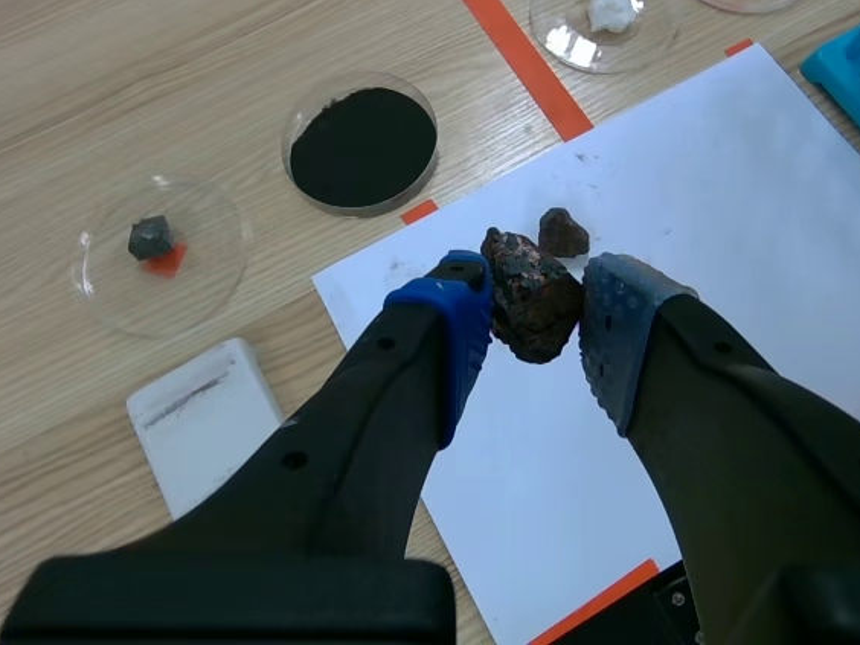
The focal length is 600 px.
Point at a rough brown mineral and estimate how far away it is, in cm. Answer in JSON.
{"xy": [535, 295], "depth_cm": 14.1}
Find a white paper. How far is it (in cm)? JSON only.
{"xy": [722, 180], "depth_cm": 33.0}
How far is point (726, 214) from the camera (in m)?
0.323
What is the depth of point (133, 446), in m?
0.292
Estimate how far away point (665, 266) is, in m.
0.315
